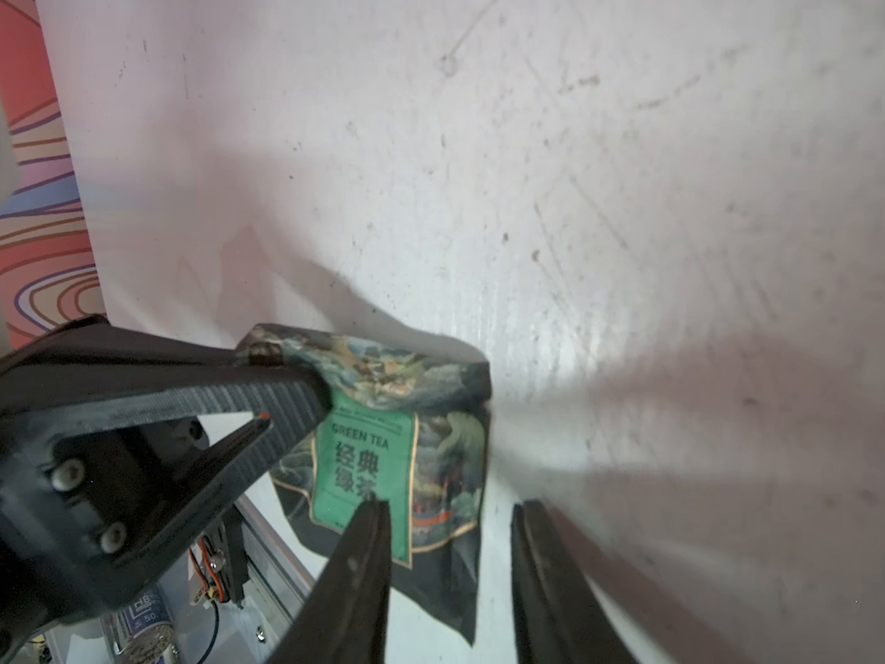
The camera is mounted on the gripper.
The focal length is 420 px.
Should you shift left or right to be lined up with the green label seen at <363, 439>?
left
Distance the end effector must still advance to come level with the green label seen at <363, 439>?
2.8 cm
